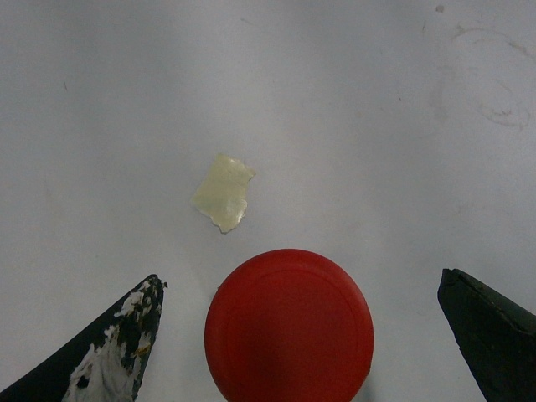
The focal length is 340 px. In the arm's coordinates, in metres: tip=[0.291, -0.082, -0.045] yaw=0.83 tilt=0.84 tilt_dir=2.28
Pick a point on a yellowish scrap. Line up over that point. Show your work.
Yellowish scrap: pixel (224, 193)
Where the gripper would land: (304, 288)
Offset right in the picture ≈ -0.026 m
Offset up in the picture ≈ 0.044 m
Picture right, in the arm's axes = (cos(yaw), sin(yaw)) = (cos(0.83), sin(0.83)) = (0.675, 0.738)
Picture up, in the arm's axes = (-sin(yaw), cos(yaw)) = (-0.738, 0.675)
Move = offset right · picture right + offset up · picture up = -0.026 · (0.675, 0.738) + 0.044 · (-0.738, 0.675) = (-0.050, 0.011) m
Target = tip + move = (0.291, -0.082) + (-0.050, 0.011) = (0.241, -0.071) m
Distance to move = √((-0.050)² + 0.011²) = 0.051 m
Lined up before the move (within 0.02 m)? 0.051 ≥ 0.02, so no
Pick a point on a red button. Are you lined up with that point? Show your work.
Red button: pixel (289, 327)
Where the gripper would land: (304, 288)
Offset right in the picture ≈ -0.008 m
Offset up in the picture ≈ -0.010 m
Picture right, in the arm's axes = (cos(yaw), sin(yaw)) = (cos(0.83), sin(0.83)) = (0.675, 0.738)
Picture up, in the arm's axes = (-sin(yaw), cos(yaw)) = (-0.738, 0.675)
Move = offset right · picture right + offset up · picture up = -0.008 · (0.675, 0.738) + (-0.010) · (-0.738, 0.675) = (0.002, -0.013) m
Target = tip + move = (0.291, -0.082) + (0.002, -0.013) = (0.293, -0.095) m
Distance to move = √(0.002² + (-0.013)²) = 0.013 m
Lined up (within 0.02 m)? 0.013 < 0.02, so yes
